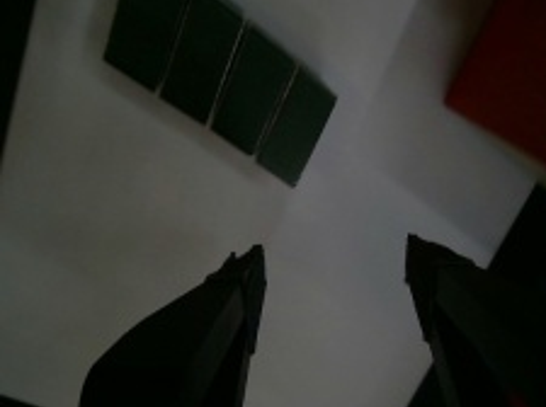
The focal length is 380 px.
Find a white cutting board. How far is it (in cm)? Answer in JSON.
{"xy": [367, 170], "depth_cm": 22.9}
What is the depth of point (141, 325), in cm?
8.9
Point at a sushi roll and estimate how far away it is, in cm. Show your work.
Position in the image: (224, 88)
Edges: (226, 78), (275, 103)
Span in pixels = sqrt((275 - 226)^2 + (103 - 78)^2) = 55 px
True span: about 2.5 cm
Distance = focal length * true span / span in pixels = 380 * 2.5 / 55 = 17.3 cm
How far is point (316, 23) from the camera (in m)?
0.200
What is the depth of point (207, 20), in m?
0.173
